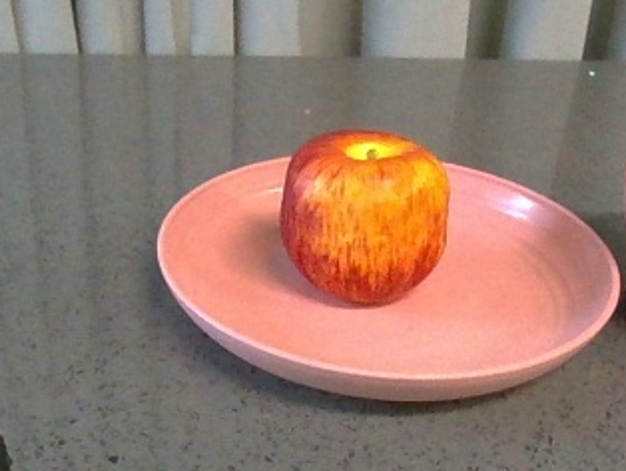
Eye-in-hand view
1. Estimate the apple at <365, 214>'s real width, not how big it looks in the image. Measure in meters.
0.066 meters
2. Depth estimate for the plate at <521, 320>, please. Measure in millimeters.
329 millimeters
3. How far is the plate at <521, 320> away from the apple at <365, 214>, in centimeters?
8.3 centimeters
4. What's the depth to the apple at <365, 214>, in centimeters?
30.6 centimeters
